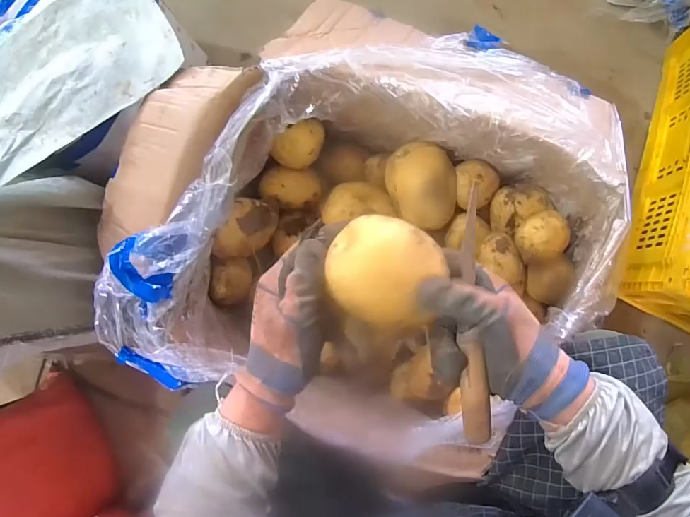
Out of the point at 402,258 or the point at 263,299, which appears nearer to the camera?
the point at 402,258

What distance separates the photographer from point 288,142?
1.836ft

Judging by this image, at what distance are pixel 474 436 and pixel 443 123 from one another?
32.1 cm

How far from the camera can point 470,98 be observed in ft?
1.411

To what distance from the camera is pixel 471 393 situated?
32.7 cm

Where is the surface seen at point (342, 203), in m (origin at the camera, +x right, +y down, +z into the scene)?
(-0.003, -0.072, 0.573)

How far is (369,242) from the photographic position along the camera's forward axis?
0.300m

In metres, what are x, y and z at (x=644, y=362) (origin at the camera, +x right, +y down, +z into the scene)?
(0.277, 0.096, 0.329)

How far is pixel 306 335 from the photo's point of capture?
1.048 ft

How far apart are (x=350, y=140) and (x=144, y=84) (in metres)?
0.320

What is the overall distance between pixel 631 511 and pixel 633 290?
45.3 cm

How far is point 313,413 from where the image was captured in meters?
0.468

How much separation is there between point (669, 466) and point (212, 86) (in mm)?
598

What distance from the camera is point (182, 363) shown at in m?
0.450

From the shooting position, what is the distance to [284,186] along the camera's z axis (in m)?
0.587

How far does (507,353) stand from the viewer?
287mm

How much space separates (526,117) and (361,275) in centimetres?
27.5

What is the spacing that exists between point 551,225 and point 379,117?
23.9 cm

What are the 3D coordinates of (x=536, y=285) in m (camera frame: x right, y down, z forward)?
(0.230, 0.032, 0.491)
